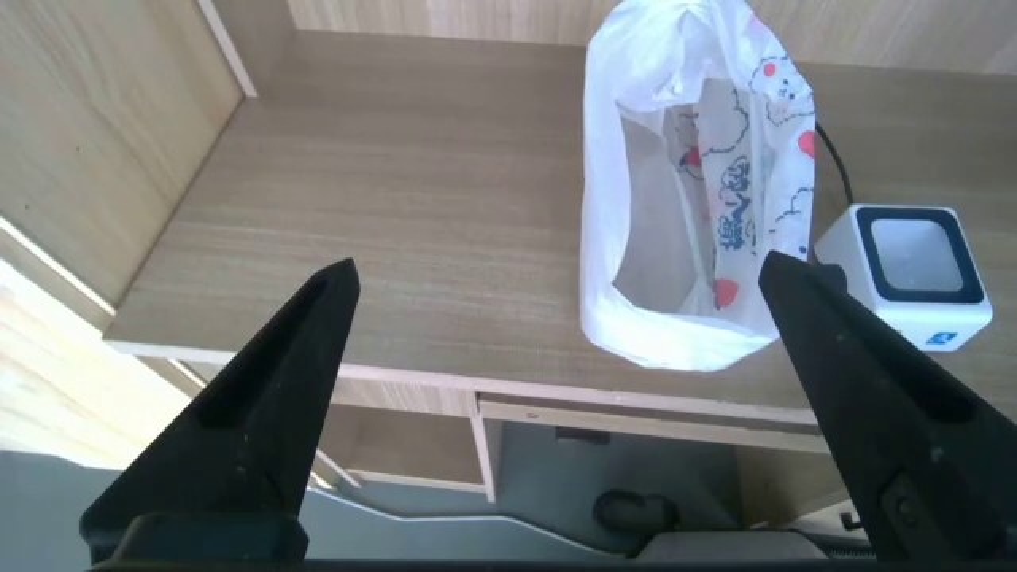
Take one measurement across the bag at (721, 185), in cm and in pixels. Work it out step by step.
Physical span ~ 17.8 cm
Edge pixels: (585, 183), (812, 187)
Span in the image = sqrt((812 - 585)**2 + (187 - 183)**2) = 227 px
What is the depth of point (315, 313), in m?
0.108
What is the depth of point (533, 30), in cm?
65.2
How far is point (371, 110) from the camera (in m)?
0.601
